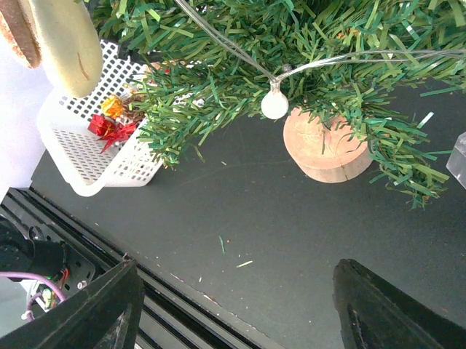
Is the robot hand farther left than the tree at pixel (291, 43)?
a: Yes
b: No
a
Keeping the basket at pixel (80, 156) where it is, which way must the tree at pixel (291, 43) be moved to reach it, right or left?
a: right
b: left
b
On which side of the gripper's jaws does the beige ornament at pixel (62, 36) appear in the photo, left or right?
a: right
b: left
b
Relative to the camera, is the basket at pixel (80, 156) closer or farther than the tree at pixel (291, 43)?
a: closer
b: farther
b
Is the beige ornament at pixel (62, 36) closer to the camera or farther from it than the basket at pixel (80, 156)?
a: closer
b: farther
a
